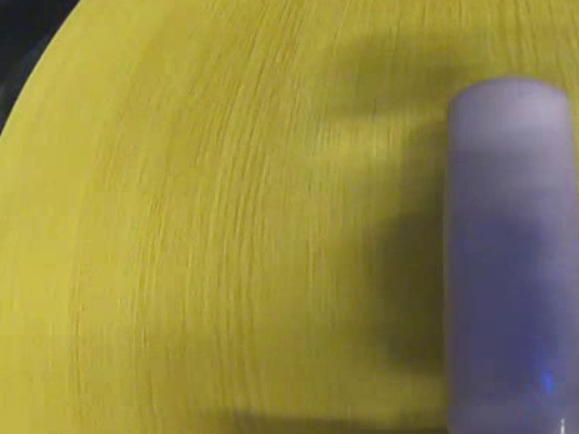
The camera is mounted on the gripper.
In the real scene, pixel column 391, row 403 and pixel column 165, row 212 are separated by 0.160 m, point to point.
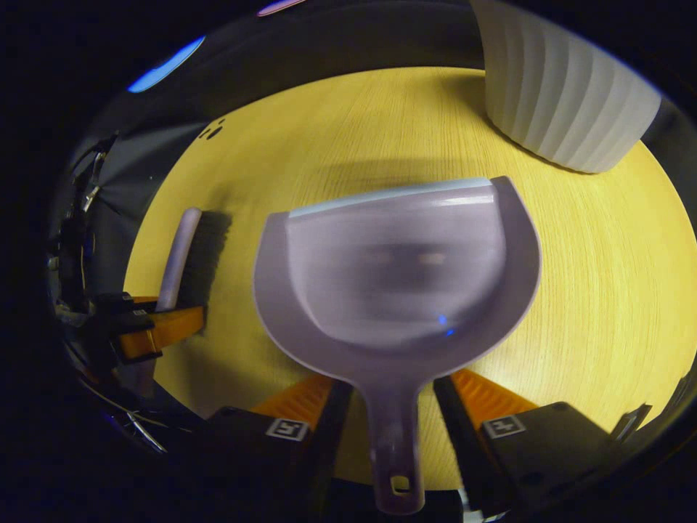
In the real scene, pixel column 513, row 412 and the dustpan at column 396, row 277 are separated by 0.109 m, point to point.
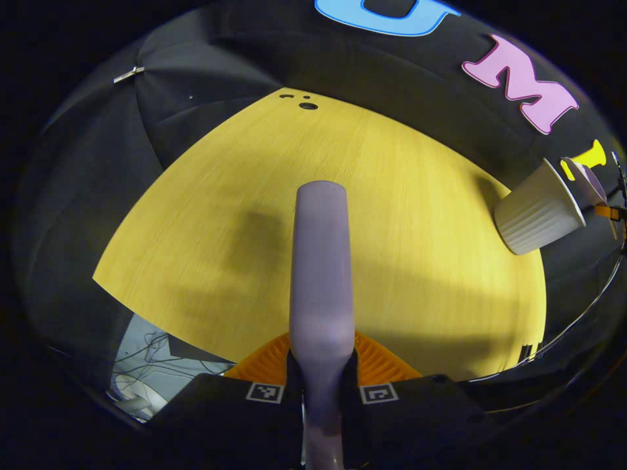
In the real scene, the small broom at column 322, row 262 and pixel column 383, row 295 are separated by 0.176 m, point to point.
